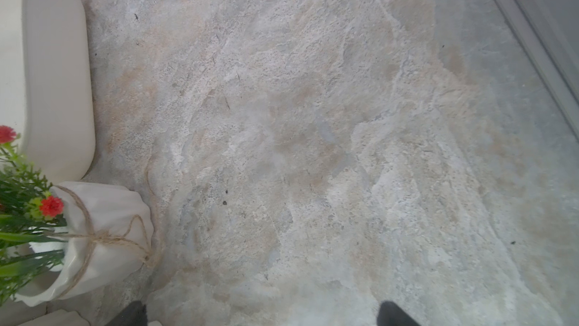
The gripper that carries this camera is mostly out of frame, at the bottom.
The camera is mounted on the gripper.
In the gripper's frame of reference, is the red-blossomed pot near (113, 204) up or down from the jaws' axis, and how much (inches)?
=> You'd move 1.4 inches down.
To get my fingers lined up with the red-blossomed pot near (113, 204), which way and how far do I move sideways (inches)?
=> For the red-blossomed pot near (113, 204): 5.7 inches left.
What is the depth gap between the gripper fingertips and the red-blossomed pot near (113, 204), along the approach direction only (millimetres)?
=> Estimated 131 millimetres.
